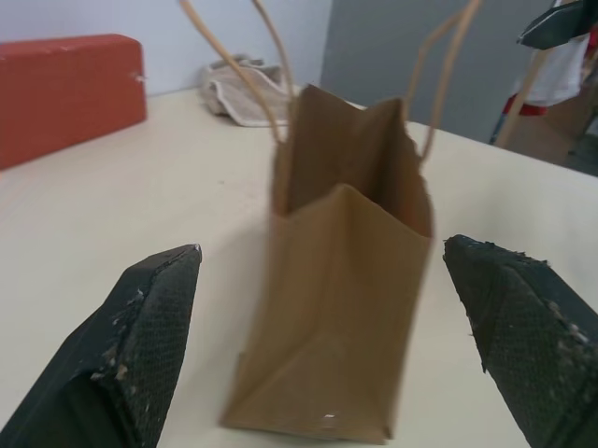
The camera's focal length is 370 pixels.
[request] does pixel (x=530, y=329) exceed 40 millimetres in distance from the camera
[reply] yep
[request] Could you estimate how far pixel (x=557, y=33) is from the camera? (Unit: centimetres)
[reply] about 26.1 centimetres
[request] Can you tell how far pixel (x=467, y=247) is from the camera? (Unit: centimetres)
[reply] about 8.9 centimetres
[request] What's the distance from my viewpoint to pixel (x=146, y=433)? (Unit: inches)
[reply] about 2.6 inches
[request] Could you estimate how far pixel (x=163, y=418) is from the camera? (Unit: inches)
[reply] about 2.8 inches
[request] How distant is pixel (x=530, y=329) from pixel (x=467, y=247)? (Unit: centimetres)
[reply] about 2.5 centimetres
